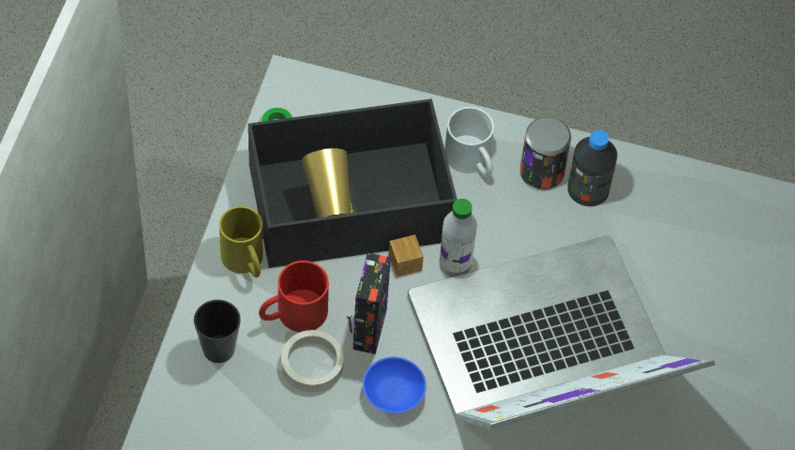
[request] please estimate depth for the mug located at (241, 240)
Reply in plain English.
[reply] 3.46 metres from the camera.
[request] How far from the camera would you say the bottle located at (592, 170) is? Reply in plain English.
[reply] Close to 3.44 metres.
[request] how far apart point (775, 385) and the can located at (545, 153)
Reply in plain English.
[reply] I'd say 0.52 metres.
